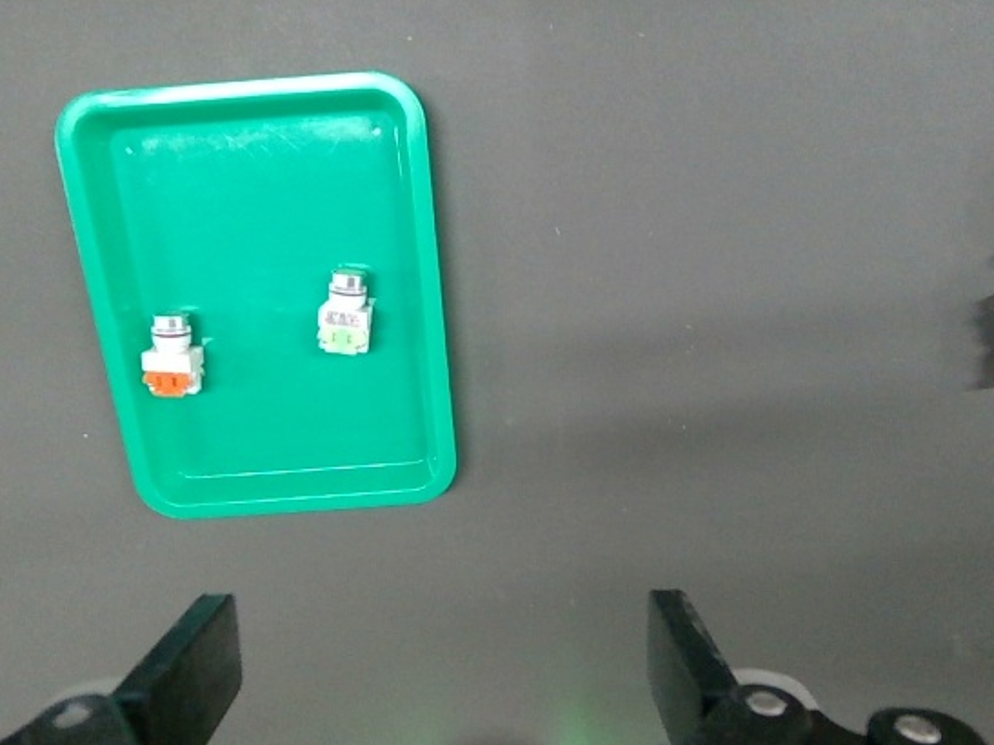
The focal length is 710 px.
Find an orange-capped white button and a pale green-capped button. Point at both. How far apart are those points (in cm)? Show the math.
Orange-capped white button: pixel (173, 357), depth ≈ 54.5 cm
Pale green-capped button: pixel (346, 315), depth ≈ 53.4 cm
Offset across the image ≈ 14.1 cm
Depth offset = 54.5 - 53.4 = 1.1 cm
Straight-line distance = √(offset across the image² + depth offset²) = √(14.1² + 1.1²) = 14.1 cm
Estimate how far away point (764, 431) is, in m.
0.598
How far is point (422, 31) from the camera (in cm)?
50.7
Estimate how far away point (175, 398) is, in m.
0.581
